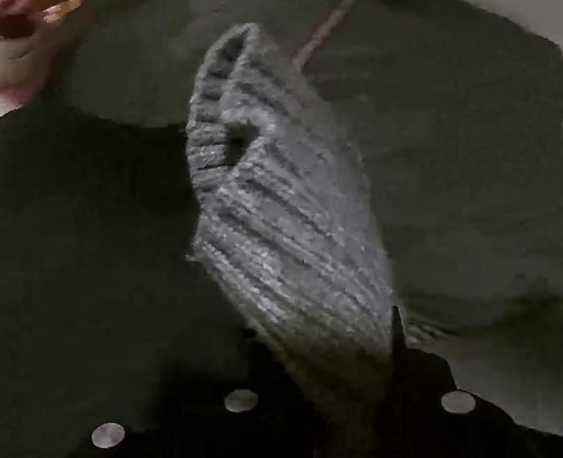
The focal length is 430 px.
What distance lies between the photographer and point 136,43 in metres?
0.496

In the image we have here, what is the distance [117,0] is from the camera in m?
0.543

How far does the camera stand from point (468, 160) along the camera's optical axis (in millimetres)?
536

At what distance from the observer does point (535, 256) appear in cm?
47.0

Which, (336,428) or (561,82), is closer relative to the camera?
(336,428)

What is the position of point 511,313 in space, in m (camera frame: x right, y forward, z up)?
(0.267, 0.451, -0.102)

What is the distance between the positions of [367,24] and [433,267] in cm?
41.5

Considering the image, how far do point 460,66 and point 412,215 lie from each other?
372 mm

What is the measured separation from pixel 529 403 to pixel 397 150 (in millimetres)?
341

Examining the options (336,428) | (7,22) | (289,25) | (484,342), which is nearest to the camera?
(336,428)

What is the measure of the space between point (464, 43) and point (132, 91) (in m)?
0.622

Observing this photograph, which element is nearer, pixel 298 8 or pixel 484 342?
pixel 484 342

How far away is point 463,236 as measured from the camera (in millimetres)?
467

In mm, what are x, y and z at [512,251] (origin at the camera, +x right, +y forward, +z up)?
(278, 469, -29)

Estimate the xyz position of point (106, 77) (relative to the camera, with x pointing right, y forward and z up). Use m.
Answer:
(-0.210, 0.456, 0.172)

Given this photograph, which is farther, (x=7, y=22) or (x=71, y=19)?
(x=71, y=19)

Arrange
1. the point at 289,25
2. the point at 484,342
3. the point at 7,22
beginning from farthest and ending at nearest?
the point at 289,25 → the point at 484,342 → the point at 7,22

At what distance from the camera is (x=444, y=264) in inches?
17.81

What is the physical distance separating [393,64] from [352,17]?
0.376ft

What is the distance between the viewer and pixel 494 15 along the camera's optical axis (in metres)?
0.829

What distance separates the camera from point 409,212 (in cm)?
46.7

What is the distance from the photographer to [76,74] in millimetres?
443

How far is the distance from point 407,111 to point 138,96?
0.346 meters
